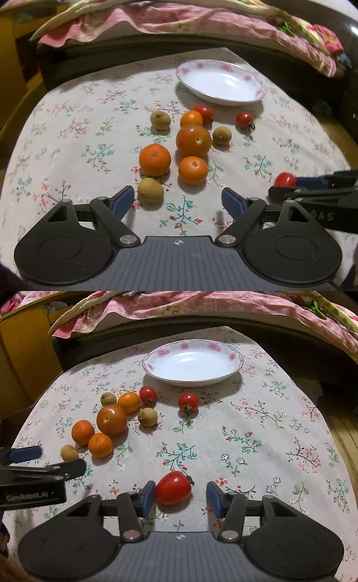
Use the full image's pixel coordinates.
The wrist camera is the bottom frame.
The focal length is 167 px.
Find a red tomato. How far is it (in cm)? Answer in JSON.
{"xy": [173, 487], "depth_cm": 13.2}
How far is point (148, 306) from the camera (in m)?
0.306
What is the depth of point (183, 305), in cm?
30.0
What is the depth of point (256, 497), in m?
0.157
